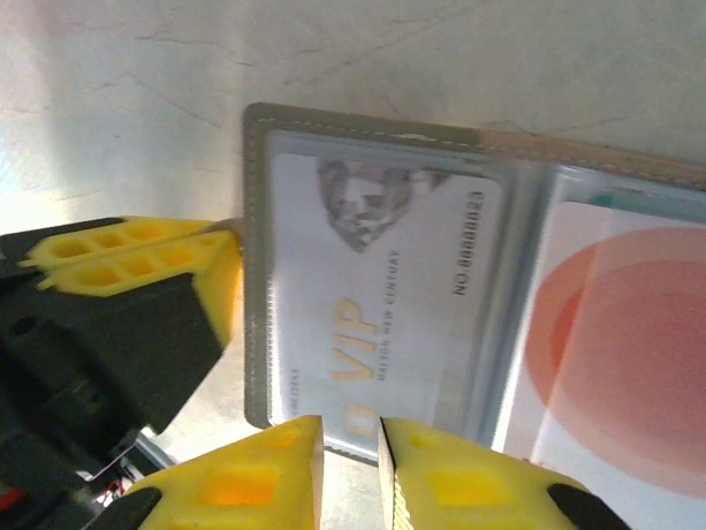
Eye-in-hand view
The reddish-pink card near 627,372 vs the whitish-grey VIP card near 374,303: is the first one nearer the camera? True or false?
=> true
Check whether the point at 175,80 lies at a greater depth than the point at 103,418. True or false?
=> true
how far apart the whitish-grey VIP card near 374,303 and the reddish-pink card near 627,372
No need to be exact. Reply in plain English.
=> The reddish-pink card near 627,372 lies at a distance from the whitish-grey VIP card near 374,303 of about 6 centimeters.
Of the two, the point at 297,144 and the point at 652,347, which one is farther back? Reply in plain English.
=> Comparing the point at 652,347 and the point at 297,144, the more distant object is the point at 297,144.
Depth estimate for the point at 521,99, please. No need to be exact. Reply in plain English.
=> Seen from the camera, the point at 521,99 lies at a depth of 10 centimeters.
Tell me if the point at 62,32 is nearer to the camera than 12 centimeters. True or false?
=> false
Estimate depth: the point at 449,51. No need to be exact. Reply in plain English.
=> From the viewpoint of this photo, the point at 449,51 is 10 centimeters away.
